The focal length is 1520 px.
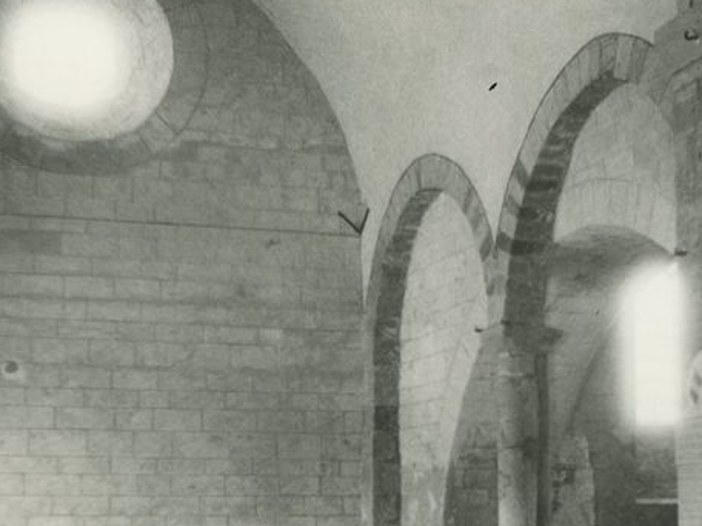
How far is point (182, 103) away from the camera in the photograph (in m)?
12.7

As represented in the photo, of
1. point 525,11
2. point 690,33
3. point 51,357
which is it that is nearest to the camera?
point 690,33

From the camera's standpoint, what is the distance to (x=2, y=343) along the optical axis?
1191cm

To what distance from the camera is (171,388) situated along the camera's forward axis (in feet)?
40.2

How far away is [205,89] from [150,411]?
270 centimetres

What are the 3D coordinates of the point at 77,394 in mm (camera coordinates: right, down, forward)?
(-2138, 1034, 12007)

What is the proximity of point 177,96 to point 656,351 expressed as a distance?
15.3ft

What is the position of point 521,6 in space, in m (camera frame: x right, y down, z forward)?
(1.06, -1.60, 9.61)

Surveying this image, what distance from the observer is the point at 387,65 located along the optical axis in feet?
38.3

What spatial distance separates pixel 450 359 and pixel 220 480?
2228mm

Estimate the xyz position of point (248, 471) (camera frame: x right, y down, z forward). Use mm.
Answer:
(-833, 1695, 12349)

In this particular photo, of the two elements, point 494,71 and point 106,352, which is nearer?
point 494,71

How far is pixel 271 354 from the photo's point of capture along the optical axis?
1258cm

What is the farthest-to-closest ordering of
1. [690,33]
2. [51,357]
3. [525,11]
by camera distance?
[51,357]
[525,11]
[690,33]

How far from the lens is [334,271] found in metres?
12.9

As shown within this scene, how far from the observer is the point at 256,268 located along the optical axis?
12.7 meters

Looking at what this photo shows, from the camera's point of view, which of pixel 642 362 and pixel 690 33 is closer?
pixel 690 33

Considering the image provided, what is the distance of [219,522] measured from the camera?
12.2m

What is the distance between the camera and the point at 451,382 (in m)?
11.2

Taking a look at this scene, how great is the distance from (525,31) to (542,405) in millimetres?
2427

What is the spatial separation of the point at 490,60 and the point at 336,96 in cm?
277

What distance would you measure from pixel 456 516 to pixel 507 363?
1.79 meters

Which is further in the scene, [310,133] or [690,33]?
[310,133]
